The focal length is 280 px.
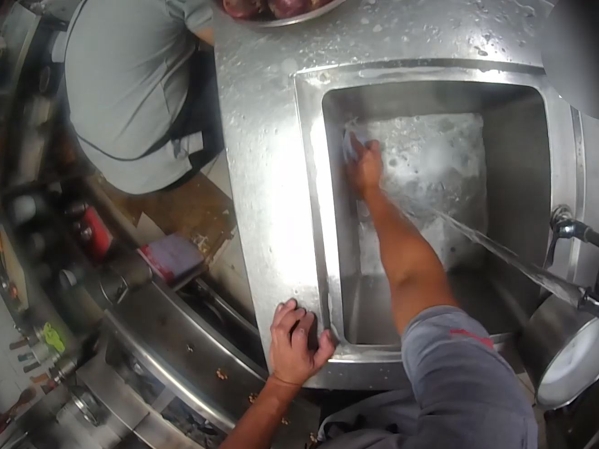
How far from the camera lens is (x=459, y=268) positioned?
627 mm

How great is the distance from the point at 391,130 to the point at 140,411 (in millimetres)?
1454

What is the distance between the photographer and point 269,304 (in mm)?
449

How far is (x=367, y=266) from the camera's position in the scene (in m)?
0.72

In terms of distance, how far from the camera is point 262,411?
1.245ft

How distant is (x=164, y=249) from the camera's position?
1.32m

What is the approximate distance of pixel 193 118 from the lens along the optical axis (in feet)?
1.89

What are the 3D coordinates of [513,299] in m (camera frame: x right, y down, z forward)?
(0.414, 0.140, 0.408)

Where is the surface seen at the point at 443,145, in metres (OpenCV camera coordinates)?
(0.345, -0.193, 0.590)

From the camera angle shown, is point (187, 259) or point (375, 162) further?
point (187, 259)

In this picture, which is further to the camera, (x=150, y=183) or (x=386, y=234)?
(x=150, y=183)

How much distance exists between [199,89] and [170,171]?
0.685ft

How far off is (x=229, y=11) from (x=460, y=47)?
0.31 meters

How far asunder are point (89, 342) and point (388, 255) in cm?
120.8

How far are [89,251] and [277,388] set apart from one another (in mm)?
1661

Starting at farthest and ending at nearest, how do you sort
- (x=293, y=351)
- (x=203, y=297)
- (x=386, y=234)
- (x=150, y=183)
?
(x=203, y=297), (x=150, y=183), (x=386, y=234), (x=293, y=351)

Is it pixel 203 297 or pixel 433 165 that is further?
pixel 203 297

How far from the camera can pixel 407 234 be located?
0.41 metres

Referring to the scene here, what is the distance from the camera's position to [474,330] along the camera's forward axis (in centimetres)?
23.7

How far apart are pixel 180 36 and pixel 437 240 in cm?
79.4

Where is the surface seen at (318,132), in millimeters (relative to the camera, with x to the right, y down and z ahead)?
(26, -128, 374)

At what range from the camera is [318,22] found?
32.4 centimetres

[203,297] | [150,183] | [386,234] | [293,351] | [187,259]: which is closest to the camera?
[293,351]
